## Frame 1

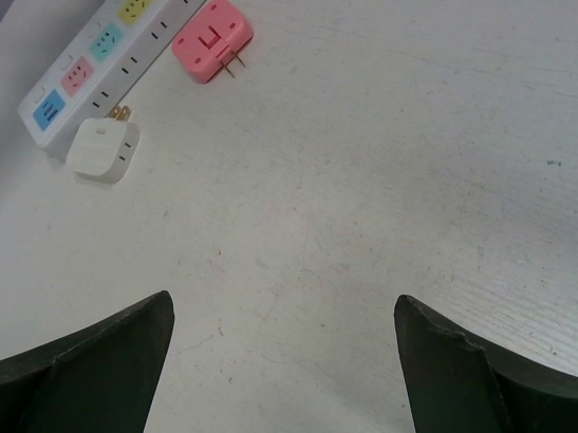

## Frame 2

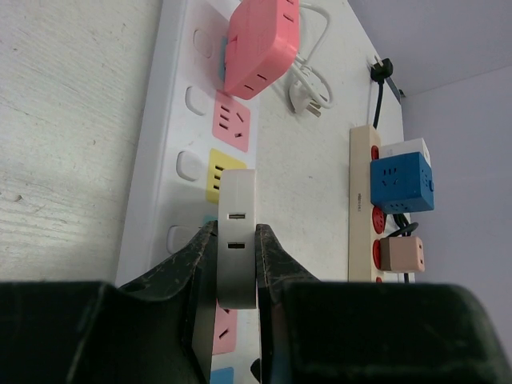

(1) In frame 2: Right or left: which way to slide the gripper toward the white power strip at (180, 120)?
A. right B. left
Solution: B. left
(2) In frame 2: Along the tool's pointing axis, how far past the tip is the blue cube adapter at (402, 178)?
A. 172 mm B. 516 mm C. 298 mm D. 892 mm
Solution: A. 172 mm
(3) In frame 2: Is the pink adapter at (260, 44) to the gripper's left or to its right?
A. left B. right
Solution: B. right
